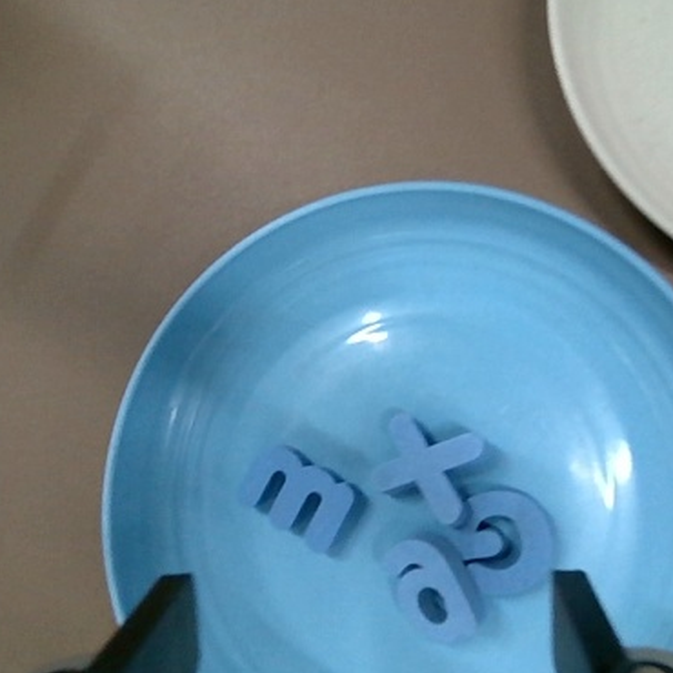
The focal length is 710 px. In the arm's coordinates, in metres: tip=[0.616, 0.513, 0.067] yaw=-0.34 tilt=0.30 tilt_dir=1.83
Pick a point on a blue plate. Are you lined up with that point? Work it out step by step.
Blue plate: pixel (379, 311)
Spot straight below the gripper: (417, 545)
Offset right in the picture ≈ -0.012 m
Offset up in the picture ≈ 0.076 m
Picture right, in the arm's axes = (cos(yaw), sin(yaw)) = (cos(-0.34), sin(-0.34)) = (0.943, -0.333)
Picture up, in the arm's axes = (-sin(yaw), cos(yaw)) = (0.333, 0.943)
Move = offset right × picture right + offset up × picture up = -0.012 × (0.943, -0.333) + 0.076 × (0.333, 0.943) = (0.014, 0.076) m
Target = tip + move = (0.616, 0.513) + (0.014, 0.076) = (0.630, 0.589) m
Distance to move = √(0.014² + 0.076²) = 0.077 m
Lined up (within 0.02 m)? 0.077 ≥ 0.02, so no
